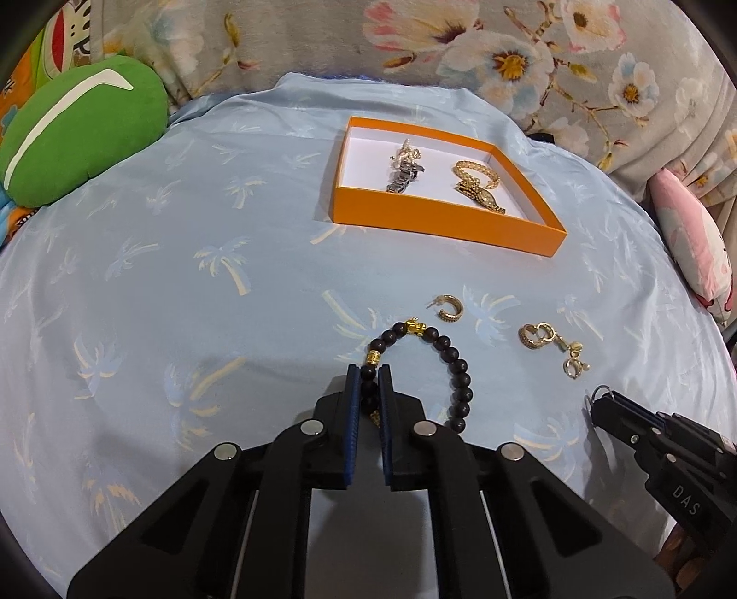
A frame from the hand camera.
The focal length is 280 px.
Which is at less depth: pixel (504, 247) or the blue palm-print cloth at (184, 277)?
1) the blue palm-print cloth at (184, 277)
2) pixel (504, 247)
Answer:
1
What's the depth of the silver watch at (406, 173) in this frame?
1) 1.198 metres
2) 0.554 metres
3) 0.118 metres
4) 0.256 metres
Answer:
4
Quick check: how far is pixel (535, 213) from the silver watch at (406, 173)?
1) 0.085 metres
2) 0.245 metres
3) 0.144 metres
Answer:
3
